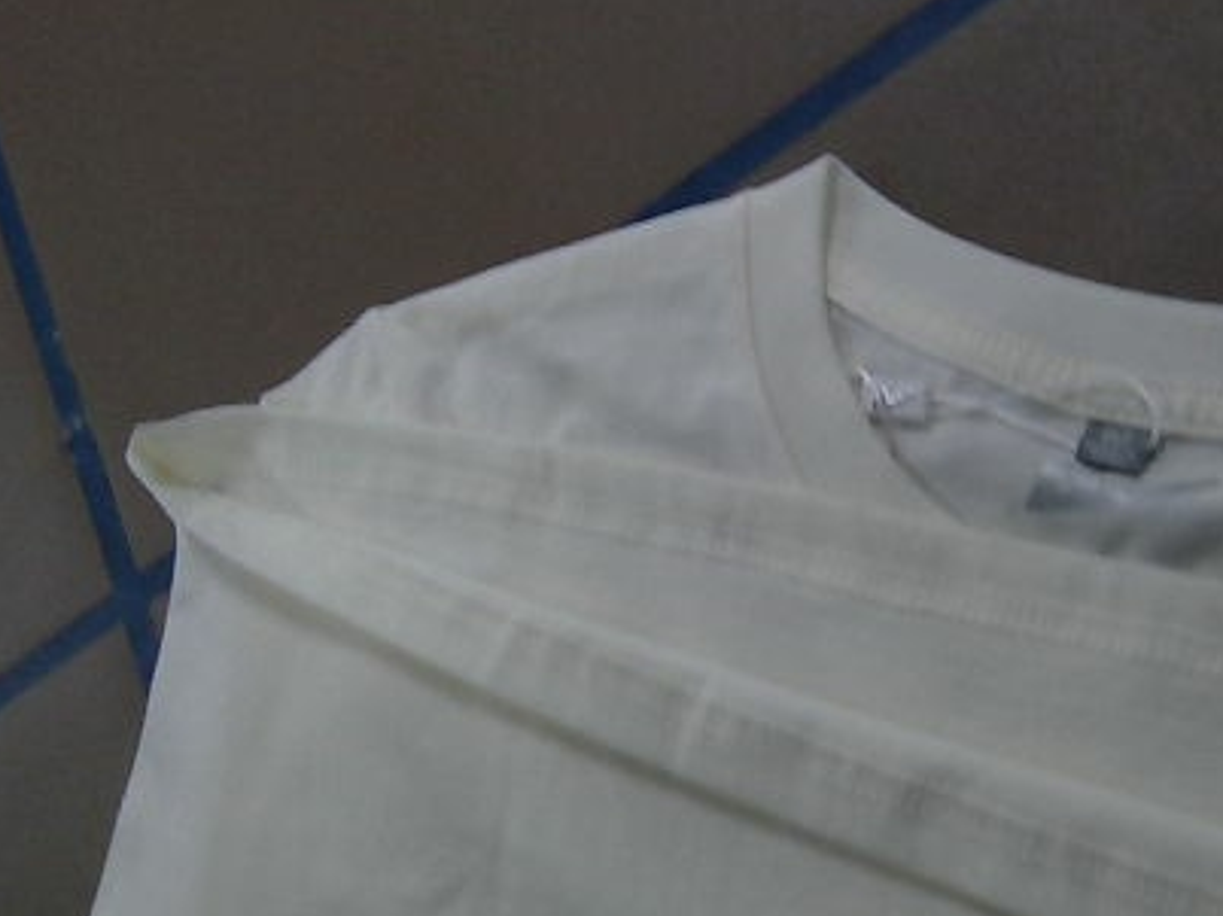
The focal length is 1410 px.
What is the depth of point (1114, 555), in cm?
29.6
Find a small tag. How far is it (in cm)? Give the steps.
Location: (1108, 445)
Edge pixels: (1080, 440), (1155, 455)
Size in the image = √((1155 - 1080)² + (455 - 440)²) = 76 px
Physical size ≈ 1.6 cm
Distance = focal length · physical size / size in the image = 1410 · 1.6 / 76 = 29.7 cm
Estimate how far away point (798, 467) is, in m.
0.326
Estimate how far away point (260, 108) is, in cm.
41.8
